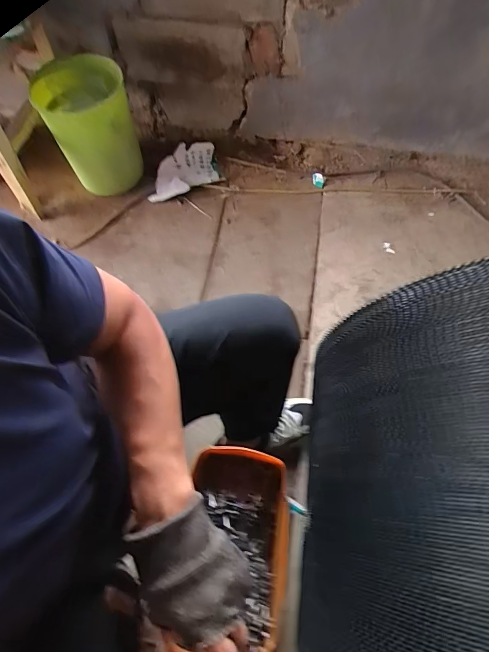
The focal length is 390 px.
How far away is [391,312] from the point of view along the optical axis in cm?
40.1

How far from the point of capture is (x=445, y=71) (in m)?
1.120

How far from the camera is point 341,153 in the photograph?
4.273 feet

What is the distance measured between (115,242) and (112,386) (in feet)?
2.643

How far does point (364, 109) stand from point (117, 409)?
3.795ft

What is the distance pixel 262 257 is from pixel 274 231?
0.091 metres

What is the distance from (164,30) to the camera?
1.070m

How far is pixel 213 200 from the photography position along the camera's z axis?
1.219 meters

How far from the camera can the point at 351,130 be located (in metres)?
1.245

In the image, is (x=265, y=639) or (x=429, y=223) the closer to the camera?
(x=265, y=639)

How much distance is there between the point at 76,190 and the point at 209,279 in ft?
1.849

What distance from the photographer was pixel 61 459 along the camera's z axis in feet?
1.056

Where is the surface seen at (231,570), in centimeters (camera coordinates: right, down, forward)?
(-1.2, 22.4, 36.1)

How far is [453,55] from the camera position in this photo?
43.39 inches

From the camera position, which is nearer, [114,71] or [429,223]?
[114,71]

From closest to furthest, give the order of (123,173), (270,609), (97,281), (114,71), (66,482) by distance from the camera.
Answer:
(66,482)
(97,281)
(270,609)
(114,71)
(123,173)

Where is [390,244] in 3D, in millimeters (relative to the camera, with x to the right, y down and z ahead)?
(415, -233, 1124)

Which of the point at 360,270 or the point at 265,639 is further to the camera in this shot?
the point at 360,270

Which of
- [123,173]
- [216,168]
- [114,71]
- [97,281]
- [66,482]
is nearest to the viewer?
[66,482]

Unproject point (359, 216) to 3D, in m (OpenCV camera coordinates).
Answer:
(0.343, -0.326, 1.180)

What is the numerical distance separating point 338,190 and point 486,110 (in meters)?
0.485

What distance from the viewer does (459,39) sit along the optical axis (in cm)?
107.2

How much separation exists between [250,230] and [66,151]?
0.545 m
